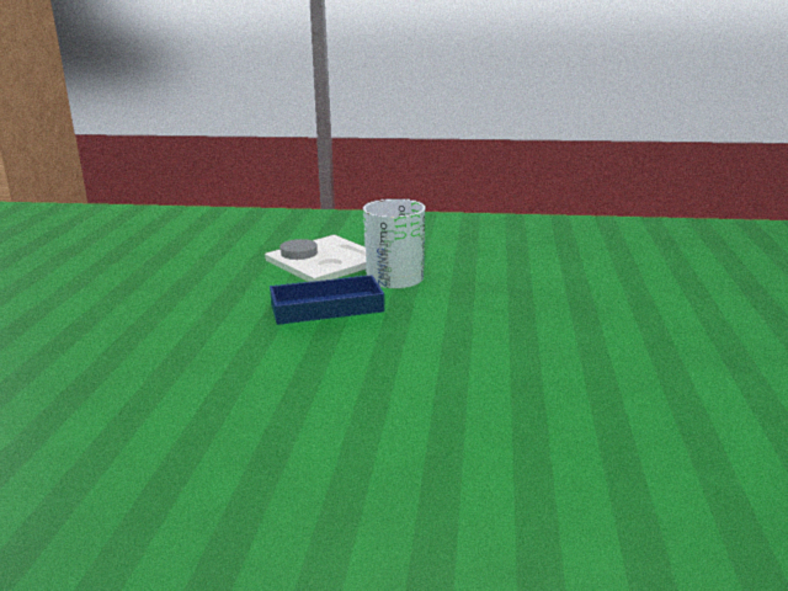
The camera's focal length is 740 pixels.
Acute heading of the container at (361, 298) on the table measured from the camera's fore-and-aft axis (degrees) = 76 degrees
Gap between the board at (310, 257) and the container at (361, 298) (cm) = 3.6 centimetres
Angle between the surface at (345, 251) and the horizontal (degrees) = 6 degrees
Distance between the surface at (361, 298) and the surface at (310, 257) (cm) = 14.8 centimetres
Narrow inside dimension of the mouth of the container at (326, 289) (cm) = 4.6 centimetres
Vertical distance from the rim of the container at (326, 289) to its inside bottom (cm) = 1.7 centimetres
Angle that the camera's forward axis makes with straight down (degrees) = 67 degrees
